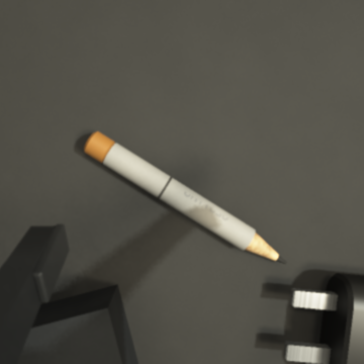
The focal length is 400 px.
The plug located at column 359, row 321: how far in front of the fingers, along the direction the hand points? approx. 0.025m
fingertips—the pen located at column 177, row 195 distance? approx. 0.063m
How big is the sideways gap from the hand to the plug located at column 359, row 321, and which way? right 0.053m
